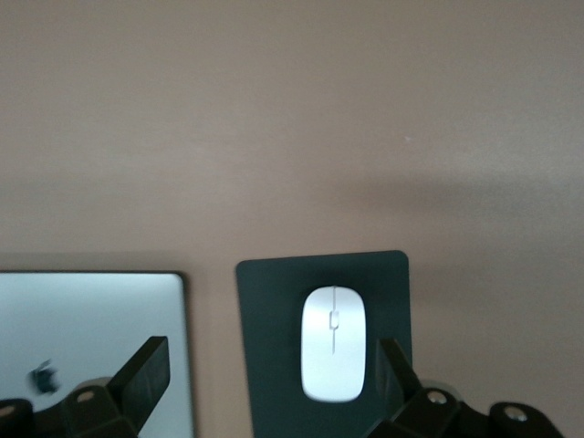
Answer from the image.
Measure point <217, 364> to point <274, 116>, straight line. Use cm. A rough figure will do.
Point <274, 116> lies at a distance from point <217, 364> of about 25 cm.
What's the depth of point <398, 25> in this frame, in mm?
From the viewpoint of this photo, point <398, 25> is 305 mm away.
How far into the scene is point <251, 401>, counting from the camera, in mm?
The estimated depth of point <251, 401> from the camera is 356 mm.
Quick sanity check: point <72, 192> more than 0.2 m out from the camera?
yes
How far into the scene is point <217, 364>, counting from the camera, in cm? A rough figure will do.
The range from the camera to point <217, 364> is 35 cm.
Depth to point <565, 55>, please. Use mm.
The camera sees point <565, 55> at a depth of 300 mm.
